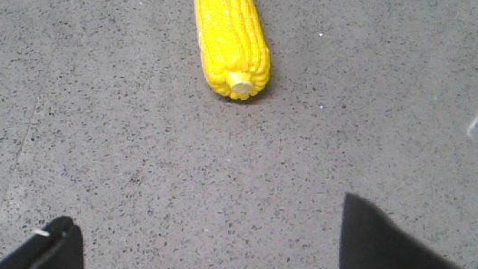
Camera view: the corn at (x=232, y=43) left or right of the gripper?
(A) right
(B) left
A
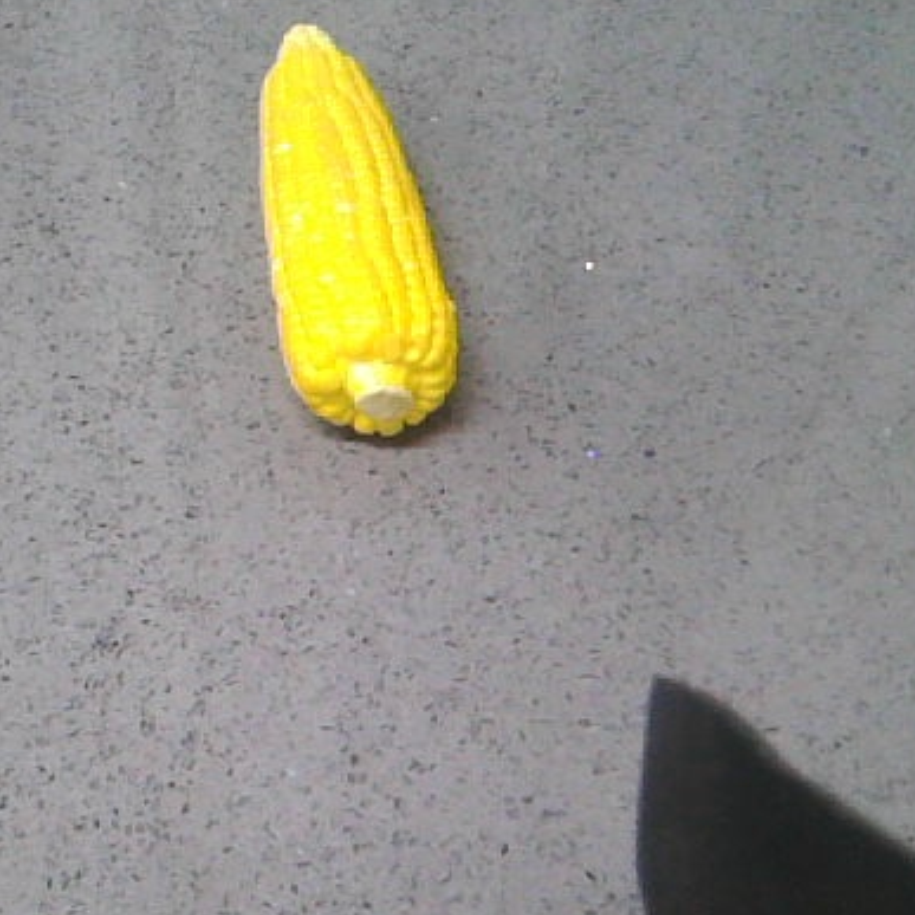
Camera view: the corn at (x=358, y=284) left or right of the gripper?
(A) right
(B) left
A
